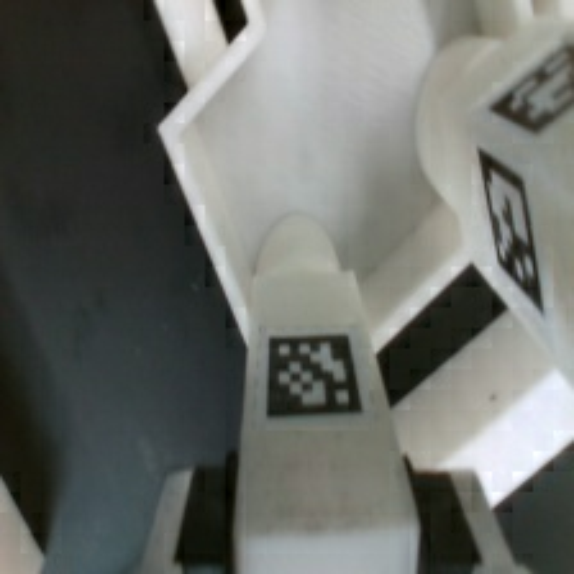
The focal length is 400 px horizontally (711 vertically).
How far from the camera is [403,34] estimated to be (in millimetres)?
145

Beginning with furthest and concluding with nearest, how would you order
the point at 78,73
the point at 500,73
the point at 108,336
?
the point at 108,336, the point at 78,73, the point at 500,73

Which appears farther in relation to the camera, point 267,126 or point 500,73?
point 267,126

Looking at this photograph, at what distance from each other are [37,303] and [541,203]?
0.549 ft

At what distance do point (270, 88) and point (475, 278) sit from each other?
0.09m

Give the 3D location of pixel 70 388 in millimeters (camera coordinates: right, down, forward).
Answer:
(-89, 24, 165)

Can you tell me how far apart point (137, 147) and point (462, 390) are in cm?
13.1

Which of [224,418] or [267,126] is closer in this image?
[267,126]

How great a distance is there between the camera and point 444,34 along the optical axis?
146 millimetres

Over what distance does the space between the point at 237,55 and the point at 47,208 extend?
0.268ft

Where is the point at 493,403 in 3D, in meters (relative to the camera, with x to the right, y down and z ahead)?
(0.073, 0.025, 0.147)

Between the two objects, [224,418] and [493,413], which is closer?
[493,413]

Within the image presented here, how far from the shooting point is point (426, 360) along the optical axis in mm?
173

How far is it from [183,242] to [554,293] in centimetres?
12.0

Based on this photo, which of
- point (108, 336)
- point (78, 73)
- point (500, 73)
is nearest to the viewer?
point (500, 73)

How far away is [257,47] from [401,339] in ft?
0.29

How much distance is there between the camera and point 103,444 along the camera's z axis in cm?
17.1

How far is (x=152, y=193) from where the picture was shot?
0.496 feet

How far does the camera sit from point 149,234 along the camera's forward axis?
0.507ft

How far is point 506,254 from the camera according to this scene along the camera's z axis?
0.11 meters

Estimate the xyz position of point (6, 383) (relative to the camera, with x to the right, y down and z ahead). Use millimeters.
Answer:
(-114, 23, 162)

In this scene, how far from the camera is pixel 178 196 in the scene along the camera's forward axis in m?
0.15

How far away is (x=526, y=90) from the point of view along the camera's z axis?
3.99 inches
